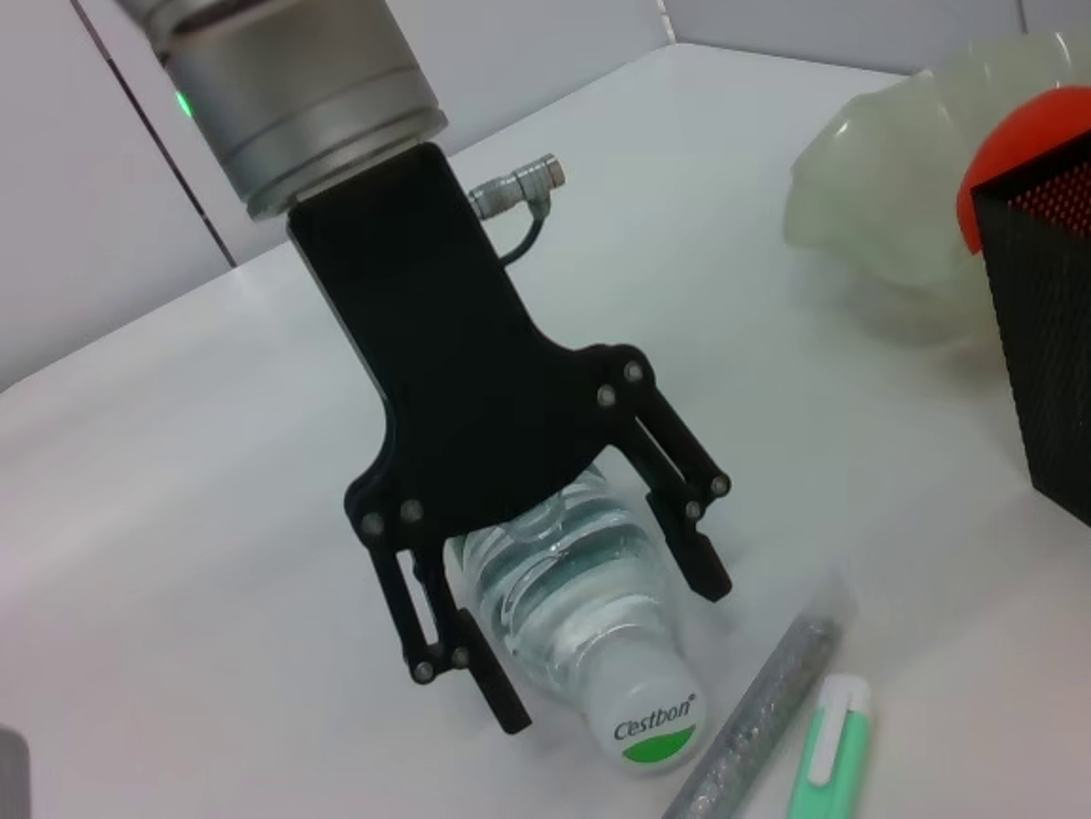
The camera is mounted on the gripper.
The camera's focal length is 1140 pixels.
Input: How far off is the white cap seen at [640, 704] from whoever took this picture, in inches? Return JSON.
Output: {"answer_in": 12.4}
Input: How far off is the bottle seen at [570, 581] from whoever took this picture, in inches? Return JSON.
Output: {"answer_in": 13.4}
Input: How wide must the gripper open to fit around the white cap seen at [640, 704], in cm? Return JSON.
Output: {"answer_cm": 3.1}
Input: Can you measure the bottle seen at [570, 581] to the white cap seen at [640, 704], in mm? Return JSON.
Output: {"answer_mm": 43}
